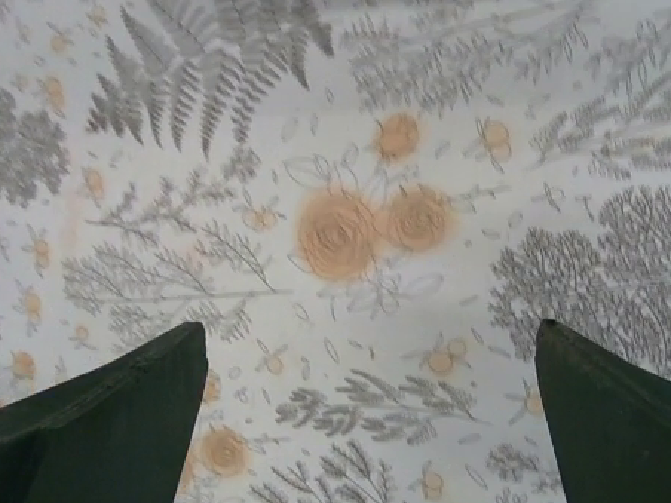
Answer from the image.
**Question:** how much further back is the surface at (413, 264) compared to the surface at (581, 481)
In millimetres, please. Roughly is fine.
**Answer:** 158 millimeters

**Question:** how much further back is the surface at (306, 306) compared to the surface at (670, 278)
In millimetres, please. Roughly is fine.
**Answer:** 69 millimeters

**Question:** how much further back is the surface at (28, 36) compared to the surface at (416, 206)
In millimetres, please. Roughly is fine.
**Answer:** 85 millimeters

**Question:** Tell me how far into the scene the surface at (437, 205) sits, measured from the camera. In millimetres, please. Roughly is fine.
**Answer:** 262 millimeters

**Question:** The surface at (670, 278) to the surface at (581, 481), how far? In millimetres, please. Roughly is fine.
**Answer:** 147 millimeters

